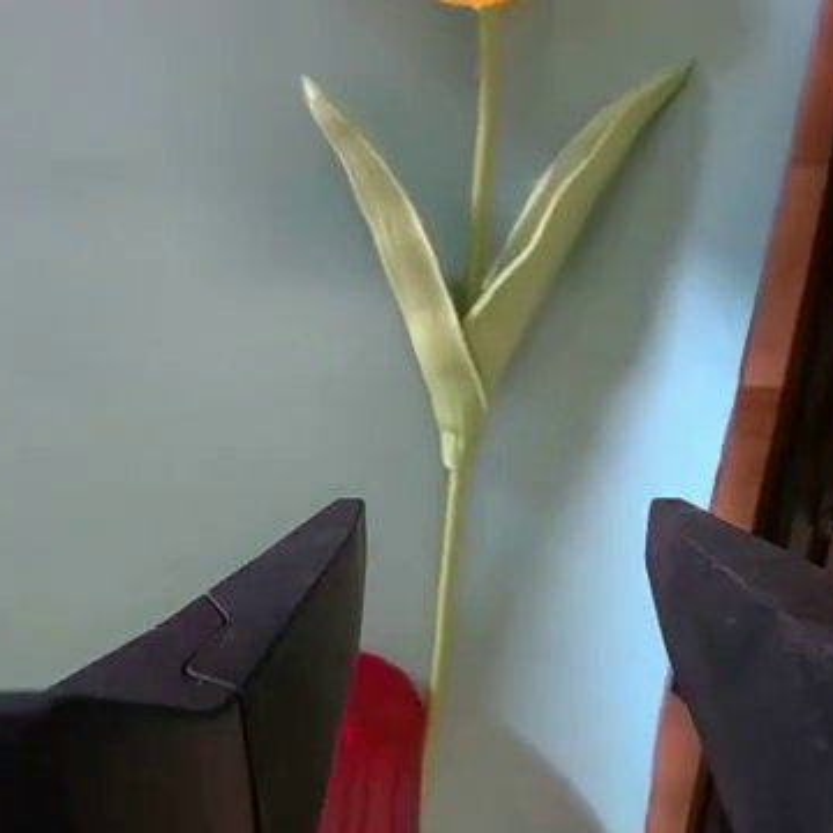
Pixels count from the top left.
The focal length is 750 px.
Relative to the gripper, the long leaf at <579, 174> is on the right.
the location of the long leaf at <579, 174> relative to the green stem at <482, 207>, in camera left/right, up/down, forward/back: 2 centimetres to the right, 1 centimetre up and 1 centimetre back
